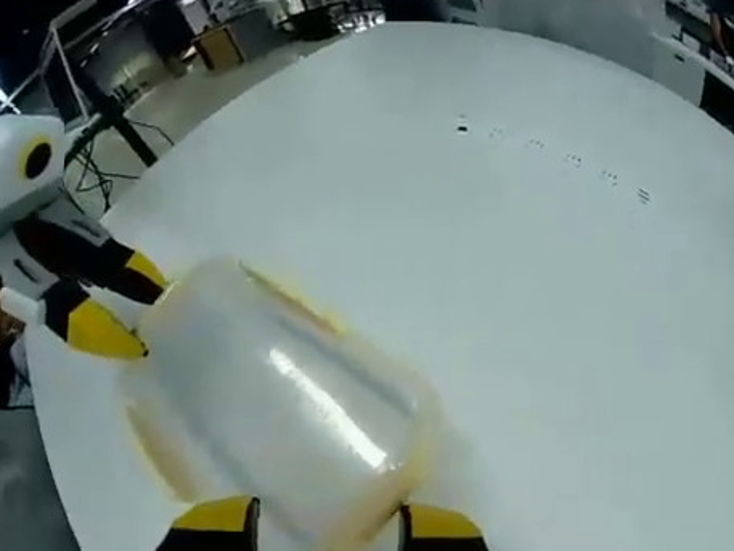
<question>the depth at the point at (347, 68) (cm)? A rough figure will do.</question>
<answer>58cm.</answer>
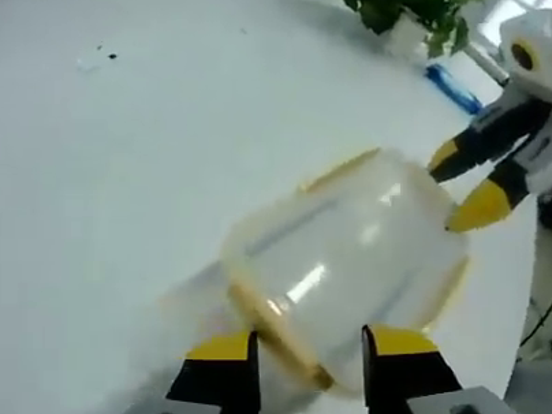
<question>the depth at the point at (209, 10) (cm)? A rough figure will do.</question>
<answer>42cm.</answer>
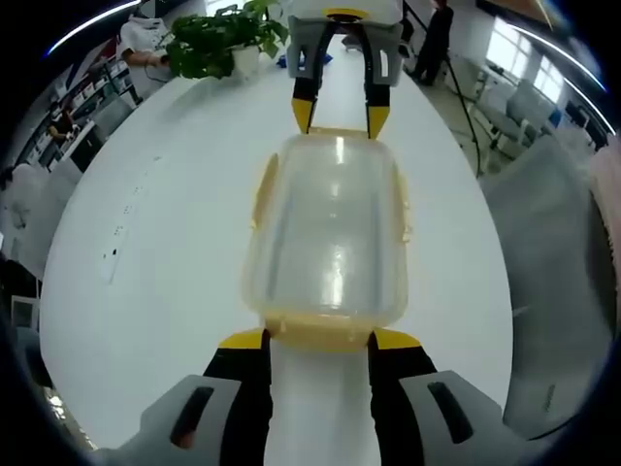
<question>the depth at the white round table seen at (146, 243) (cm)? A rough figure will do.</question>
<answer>22cm.</answer>
